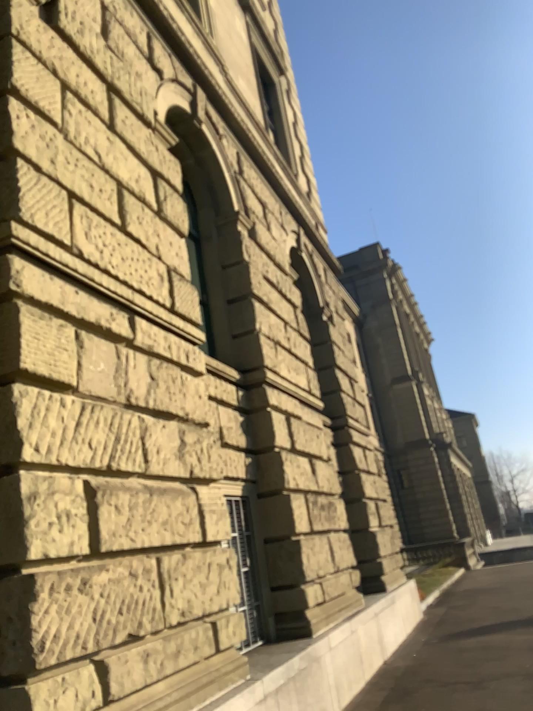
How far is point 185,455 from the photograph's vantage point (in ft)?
15.6

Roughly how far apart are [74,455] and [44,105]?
8.58 feet

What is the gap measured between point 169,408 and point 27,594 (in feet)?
6.53

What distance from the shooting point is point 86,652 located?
3.12 metres

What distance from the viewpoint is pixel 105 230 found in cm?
457

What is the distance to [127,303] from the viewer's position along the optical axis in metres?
4.59

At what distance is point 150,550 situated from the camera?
3.95 metres

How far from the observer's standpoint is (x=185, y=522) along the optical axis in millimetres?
4496

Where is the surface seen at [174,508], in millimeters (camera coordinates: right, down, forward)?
(-680, 1206, 4383)

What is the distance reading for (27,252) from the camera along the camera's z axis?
358 centimetres

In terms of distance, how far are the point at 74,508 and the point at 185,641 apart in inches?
55.1

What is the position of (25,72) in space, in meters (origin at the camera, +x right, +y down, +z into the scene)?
(-1.72, -1.97, 4.17)

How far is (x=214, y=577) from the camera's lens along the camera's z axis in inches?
185

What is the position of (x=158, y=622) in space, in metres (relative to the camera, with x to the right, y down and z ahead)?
(-0.69, 1.77, 3.76)

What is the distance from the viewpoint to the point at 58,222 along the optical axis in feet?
13.1
